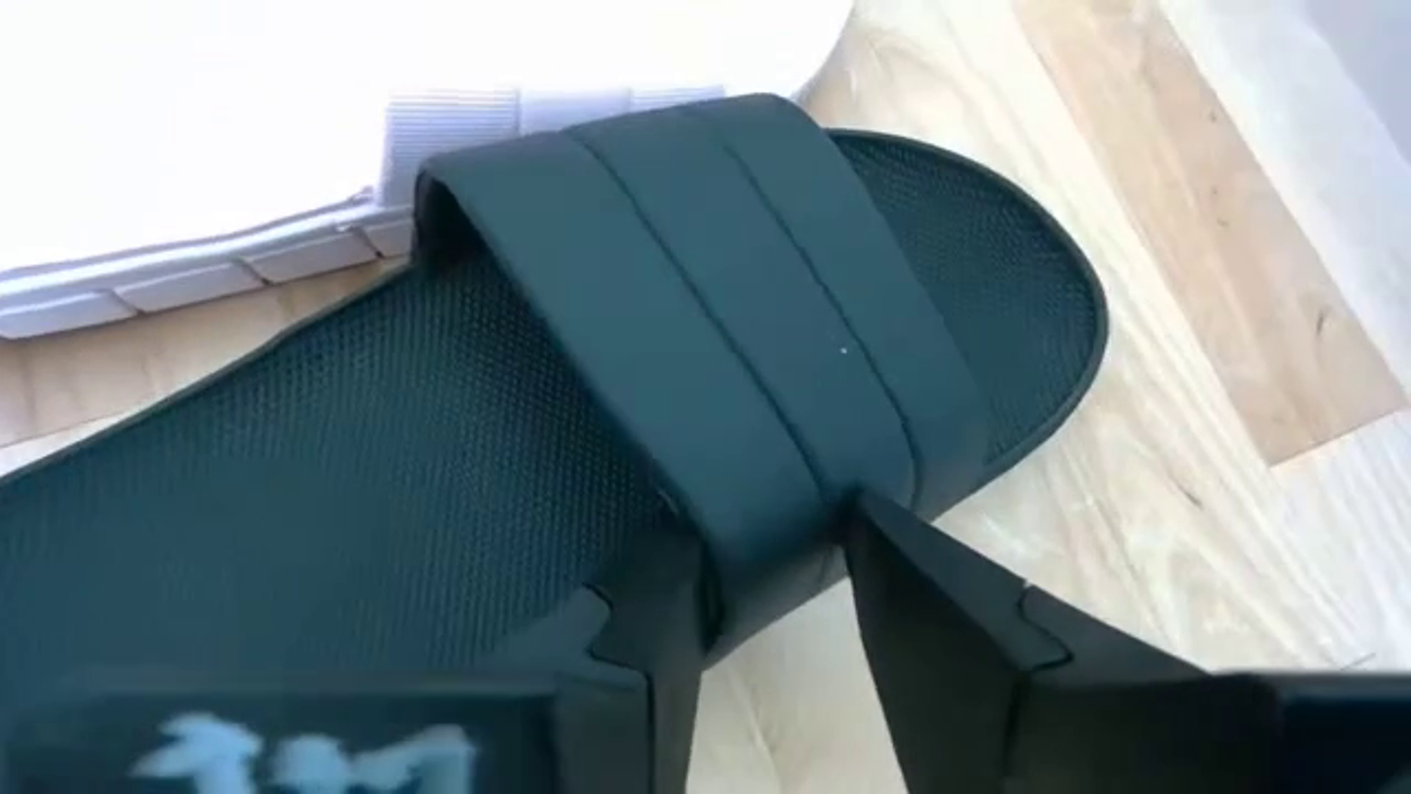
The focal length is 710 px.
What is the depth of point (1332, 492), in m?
0.176
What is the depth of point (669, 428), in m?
0.100
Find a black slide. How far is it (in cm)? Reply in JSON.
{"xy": [737, 318], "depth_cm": 11.0}
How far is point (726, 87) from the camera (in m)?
0.147
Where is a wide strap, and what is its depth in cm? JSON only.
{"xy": [677, 223], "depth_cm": 11.3}
